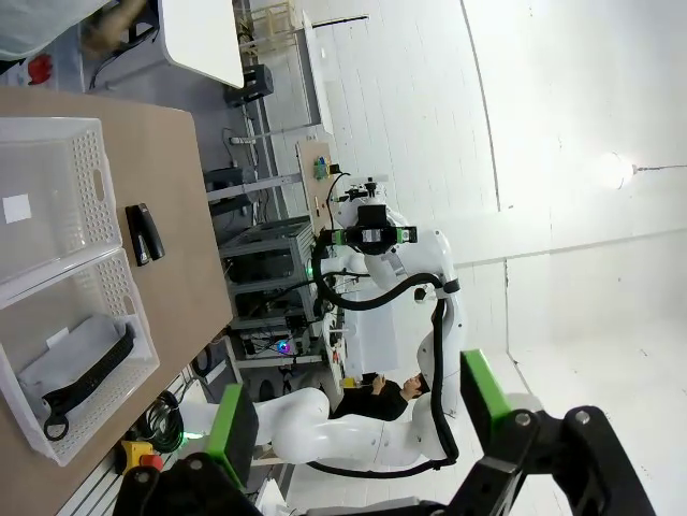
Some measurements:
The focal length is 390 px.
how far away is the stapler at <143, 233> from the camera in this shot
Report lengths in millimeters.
It's roughly 680mm from the lens.
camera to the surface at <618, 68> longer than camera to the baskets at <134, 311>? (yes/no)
yes
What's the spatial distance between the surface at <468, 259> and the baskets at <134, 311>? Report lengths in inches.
Just about 161.2in.
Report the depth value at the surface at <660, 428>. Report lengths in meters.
Close to 2.477m.
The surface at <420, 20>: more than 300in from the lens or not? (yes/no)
no
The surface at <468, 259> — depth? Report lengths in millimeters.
Around 4278mm.
